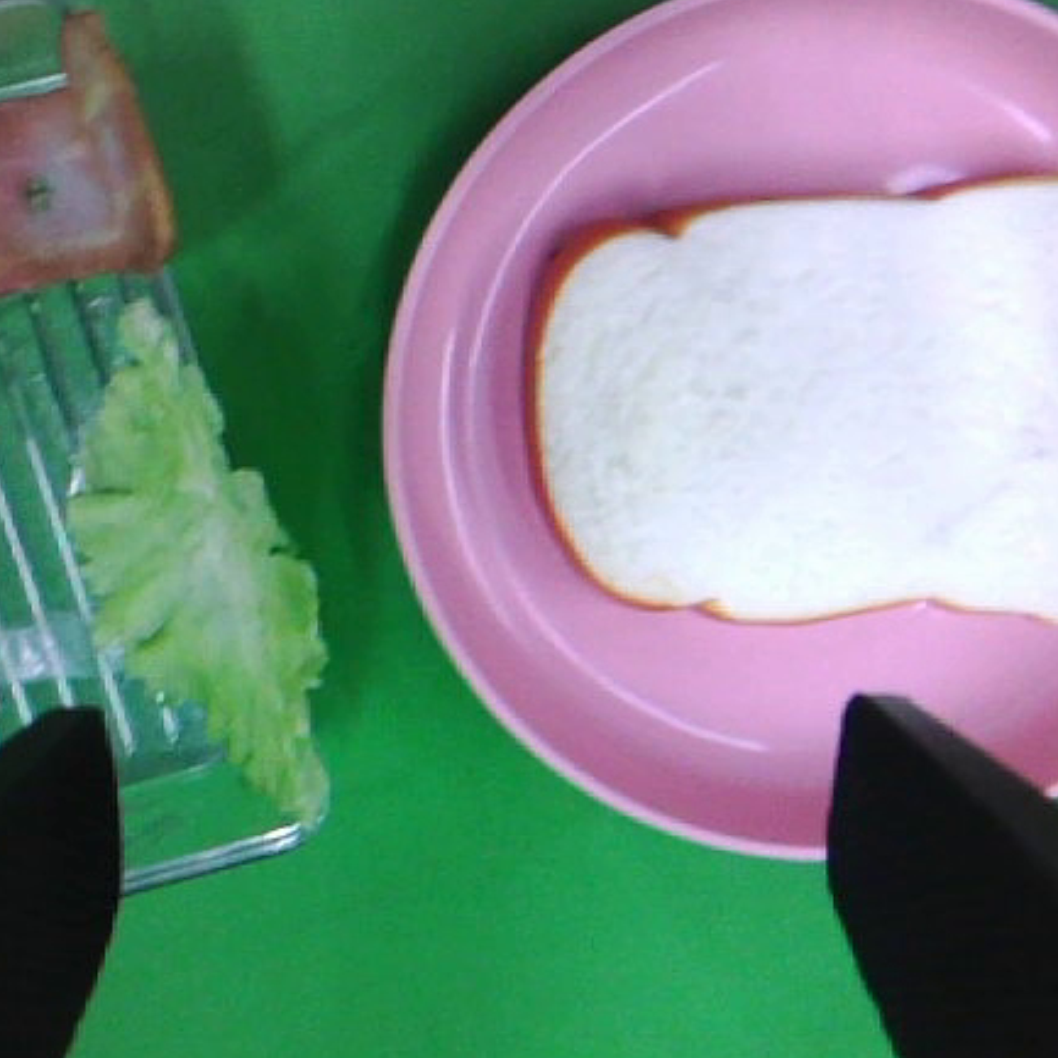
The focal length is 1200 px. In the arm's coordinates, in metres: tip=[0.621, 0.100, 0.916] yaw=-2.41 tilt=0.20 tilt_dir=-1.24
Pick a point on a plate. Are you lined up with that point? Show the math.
Plate: at (455, 426)
Where the gripper would land: (405, 490)
Error right in the image ≈ 0.013 m
Error up in the image ≈ 0.011 m
Image right, in the arm's axes = (cos(yaw), sin(yaw)) = (cos(-2.41), sin(-2.41)) = (-0.744, -0.668)
Image up, in the arm's axes = (-sin(yaw), cos(yaw)) = (0.668, -0.744)
Move = error right × image right + error up × image up = 0.013 × (-0.744, -0.668) + 0.011 × (0.668, -0.744) = (-0.002, -0.017) m
Target = tip + move = (0.621, 0.100) + (-0.002, -0.017) = (0.619, 0.083) m
Distance to move = √((-0.002)² + (-0.017)²) = 0.017 m
Lined up (within 0.02 m)? 0.017 < 0.02, so yes
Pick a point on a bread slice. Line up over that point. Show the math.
Bread slice: at (819, 404)
Where the gripper would land: (405, 490)
Error right in the image ≈ 0.095 m
Error up in the image ≈ 0.020 m
Image right, in the arm's axes = (cos(yaw), sin(yaw)) = (cos(-2.41), sin(-2.41)) = (-0.744, -0.668)
Image up, in the arm's axes = (-sin(yaw), cos(yaw)) = (0.668, -0.744)
Move = error right × image right + error up × image up = 0.095 × (-0.744, -0.668) + 0.020 × (0.668, -0.744) = (-0.057, -0.078) m
Target = tip + move = (0.621, 0.100) + (-0.057, -0.078) = (0.564, 0.022) m
Distance to move = √((-0.057)² + (-0.078)²) = 0.097 m
Lined up before moving (within 0.02 m)? 0.097 ≥ 0.02, so no
